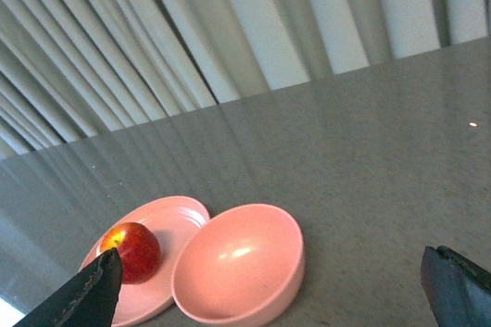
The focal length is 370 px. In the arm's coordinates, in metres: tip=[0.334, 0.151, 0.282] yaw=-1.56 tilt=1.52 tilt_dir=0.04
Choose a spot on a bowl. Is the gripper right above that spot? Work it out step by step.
Bowl: pixel (240, 268)
Spot straight below the gripper: below the image
Gap right in the image ≈ -0.098 m
Gap up in the image ≈ 0.204 m
Image right, in the arm's axes = (cos(yaw), sin(yaw)) = (cos(-1.56), sin(-1.56)) = (0.011, -1.000)
Image up, in the arm's axes = (-sin(yaw), cos(yaw)) = (1.000, 0.011)
Move = gap right * image right + gap up * image up = -0.098 * (0.011, -1.000) + 0.204 * (1.000, 0.011) = (0.203, 0.100) m
New position = tip + move = (0.334, 0.151) + (0.203, 0.100) = (0.537, 0.251) m
Length of the move = sqrt(0.203^2 + 0.100^2) = 0.226 m
Lined up (within 0.02 m)? 0.226 >= 0.02, so no
